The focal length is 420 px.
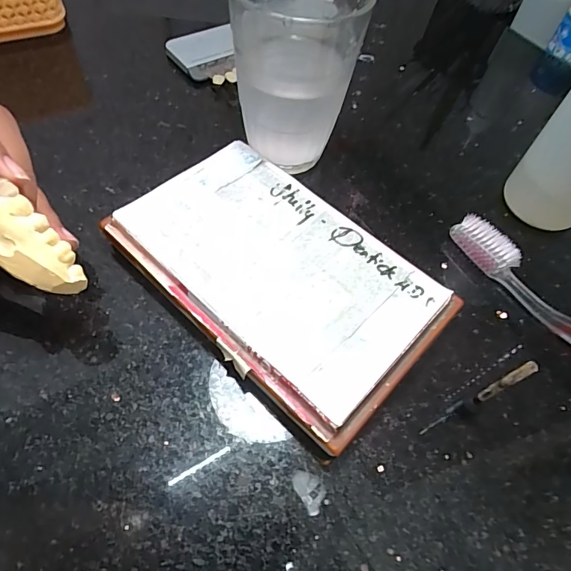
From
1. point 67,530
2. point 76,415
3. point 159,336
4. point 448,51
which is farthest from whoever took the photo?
point 448,51

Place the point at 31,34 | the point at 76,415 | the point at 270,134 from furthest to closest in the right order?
the point at 31,34
the point at 270,134
the point at 76,415

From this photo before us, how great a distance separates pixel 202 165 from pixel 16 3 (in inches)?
7.94

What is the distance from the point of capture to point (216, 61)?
303mm

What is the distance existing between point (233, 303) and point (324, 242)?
0.181 feet

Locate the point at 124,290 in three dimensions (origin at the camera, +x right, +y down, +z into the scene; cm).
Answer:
(-7.9, 0.2, 20.5)

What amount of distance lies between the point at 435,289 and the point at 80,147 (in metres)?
0.219

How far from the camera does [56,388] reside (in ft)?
0.585

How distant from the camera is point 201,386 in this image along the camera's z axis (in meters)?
0.184

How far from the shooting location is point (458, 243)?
234mm

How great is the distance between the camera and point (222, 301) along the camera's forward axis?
0.183 meters

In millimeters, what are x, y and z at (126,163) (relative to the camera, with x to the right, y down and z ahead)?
(-95, -73, 250)

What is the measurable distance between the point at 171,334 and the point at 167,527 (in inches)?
3.09

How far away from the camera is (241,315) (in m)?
0.181

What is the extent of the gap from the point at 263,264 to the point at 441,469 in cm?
11.6

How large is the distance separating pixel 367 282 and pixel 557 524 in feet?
0.400

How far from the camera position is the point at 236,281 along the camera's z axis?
18.9 centimetres

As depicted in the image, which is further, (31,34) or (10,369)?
(31,34)

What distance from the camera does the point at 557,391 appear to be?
195mm

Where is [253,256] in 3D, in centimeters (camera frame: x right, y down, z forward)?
(-1.5, -1.3, 19.6)

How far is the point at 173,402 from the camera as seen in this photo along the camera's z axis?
17.9 cm

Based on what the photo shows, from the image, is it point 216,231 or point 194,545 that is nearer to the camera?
point 194,545
